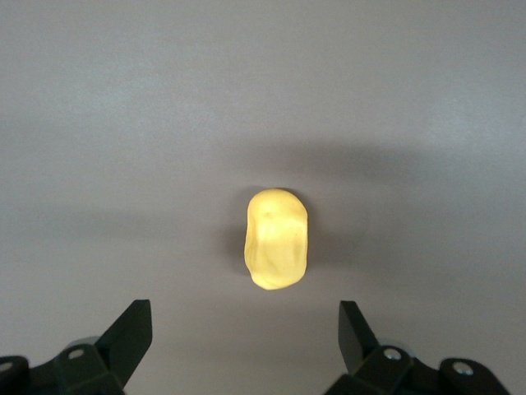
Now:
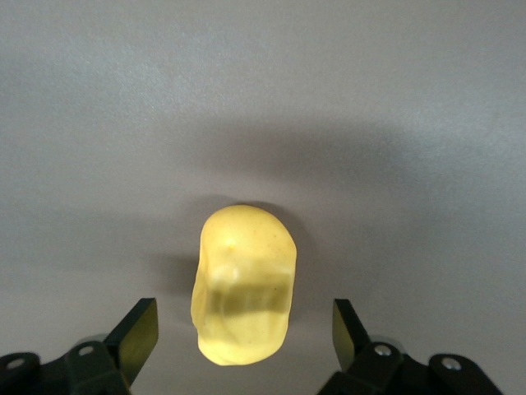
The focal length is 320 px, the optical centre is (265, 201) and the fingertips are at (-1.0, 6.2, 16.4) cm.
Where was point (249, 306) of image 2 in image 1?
[282, 247]
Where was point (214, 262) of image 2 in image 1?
[259, 221]
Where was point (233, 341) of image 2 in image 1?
[274, 269]
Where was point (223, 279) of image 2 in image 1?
[265, 232]
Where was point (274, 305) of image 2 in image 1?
[296, 245]
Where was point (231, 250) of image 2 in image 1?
[270, 215]
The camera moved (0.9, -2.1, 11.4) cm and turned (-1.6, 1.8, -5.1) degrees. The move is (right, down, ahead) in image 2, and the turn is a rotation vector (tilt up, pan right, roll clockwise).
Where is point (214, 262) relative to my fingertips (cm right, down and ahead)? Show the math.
In image 1: (259, 221)
Lens distortion: small
Corrected for the turn = (259, 221) rotated by (1.6, -1.8, 5.1) degrees = (248, 211)
Disparity in y = 211 - 262 = -51 px
Pixels from centre = 211 - 201 = 10 px
Depth = (focal length × move down - pixels from centre × move ahead) / disparity = (320 × (-2.1) - 10 × 11.4) / (-51) = (-672 - 114) / (-51) = -786 / (-51) = 15.4 cm
Right of the camera = (x - centre x) × depth / focal length = (214 - 265) × 15.4 / 320 = -2.5 cm
Down from the camera = (y - centre y) × depth / focal length = (262 - 201) × 15.4 / 320 = 2.9 cm
Offset = (right, down, depth) - fingertips = (-2.5, 2.9, 15.4) - (-1.0, 6.2, 16.4) = (-1.5, -3.3, -1.0) cm
Would the fingertips close on that exact spot? no
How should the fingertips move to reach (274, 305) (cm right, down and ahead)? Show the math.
In image 1: (296, 245)
Lens distortion: small
Corrected for the turn = (296, 245) rotated by (1.6, -1.8, 5.1) degrees = (282, 238)
Disparity in y = 238 - 305 = -67 px
Pixels from centre = 238 - 201 = 37 px
Depth = (focal length × move down - pixels from centre × move ahead) / disparity = (320 × (-2.1) - 37 × 11.4) / (-67) = (-672 - 421.8) / (-67) = -1093.8 / (-67) = 16.3 cm
Right of the camera = (x - centre x) × depth / focal length = (274 - 265) × 16.3 / 320 = 0.5 cm
Down from the camera = (y - centre y) × depth / focal length = (305 - 201) × 16.3 / 320 = 5.3 cm
Offset = (right, down, depth) - fingertips = (0.5, 5.3, 16.3) - (-1.0, 6.2, 16.4) = (1.5, -0.9, -0.1) cm
Would the fingertips close on that exact spot? yes
